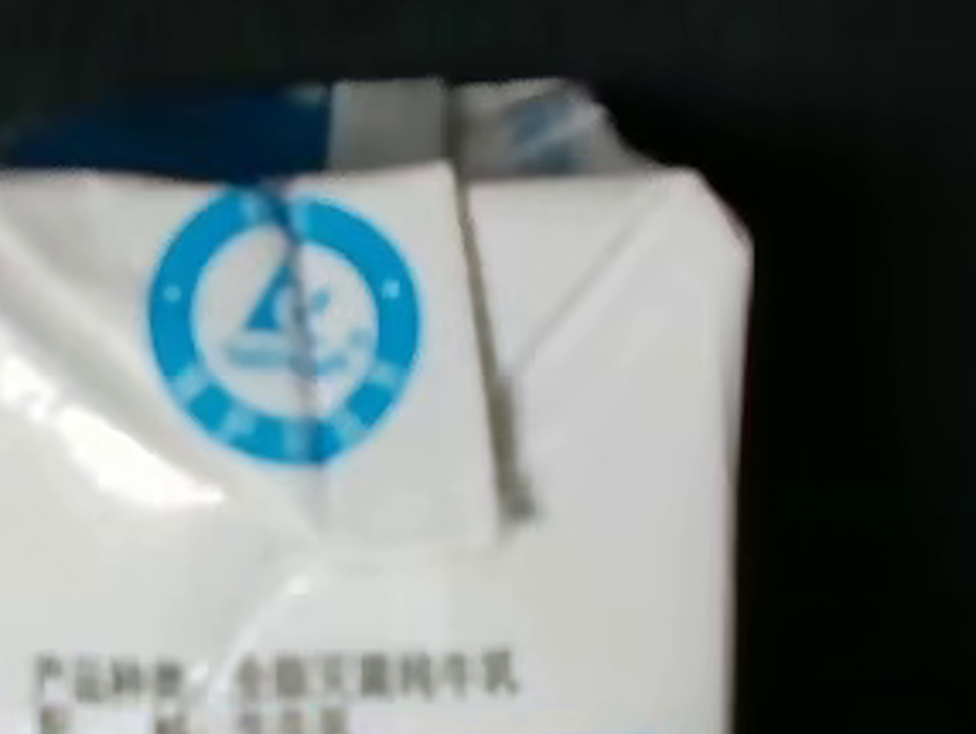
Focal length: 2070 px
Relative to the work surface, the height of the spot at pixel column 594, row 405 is 6.3 centimeters.
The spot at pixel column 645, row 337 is 6.3 centimeters above the work surface.
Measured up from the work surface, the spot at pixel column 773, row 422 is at 0.0 centimeters.
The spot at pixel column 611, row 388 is 6.3 centimeters above the work surface.
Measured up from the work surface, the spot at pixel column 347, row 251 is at 6.1 centimeters.
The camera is 16.6 centimeters above the work surface.
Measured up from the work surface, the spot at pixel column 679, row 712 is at 6.5 centimeters.
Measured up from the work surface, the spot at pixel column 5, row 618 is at 6.4 centimeters.
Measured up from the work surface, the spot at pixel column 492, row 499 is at 6.4 centimeters.
